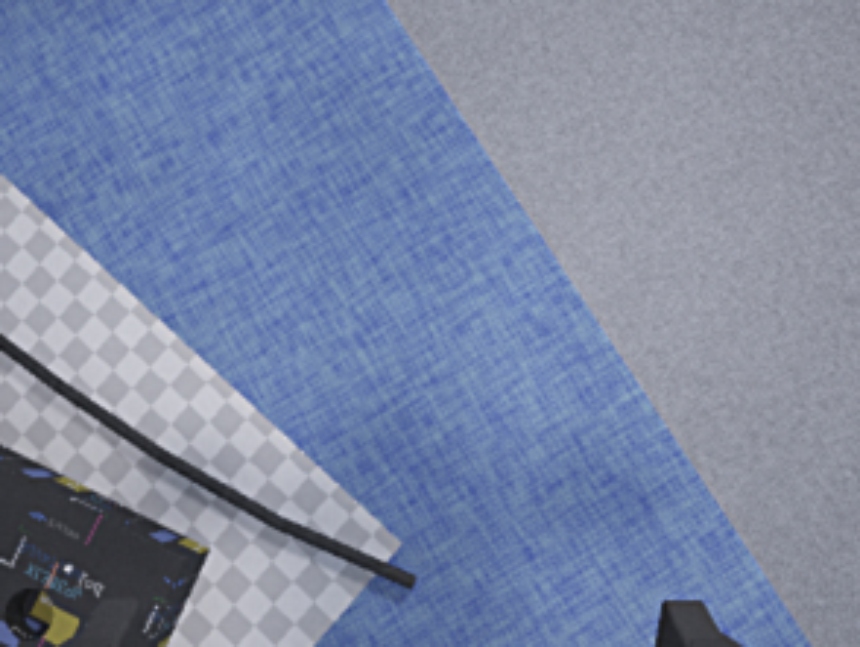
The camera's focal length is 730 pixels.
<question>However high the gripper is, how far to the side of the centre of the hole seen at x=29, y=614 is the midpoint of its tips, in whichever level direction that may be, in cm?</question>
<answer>18.1</answer>
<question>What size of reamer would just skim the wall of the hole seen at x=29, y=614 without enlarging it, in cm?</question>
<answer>2.2</answer>
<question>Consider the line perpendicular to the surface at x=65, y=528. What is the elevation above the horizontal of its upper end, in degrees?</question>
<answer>90</answer>
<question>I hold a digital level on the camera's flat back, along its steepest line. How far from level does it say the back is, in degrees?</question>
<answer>10</answer>
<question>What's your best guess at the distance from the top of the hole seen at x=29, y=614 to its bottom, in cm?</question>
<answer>1.3</answer>
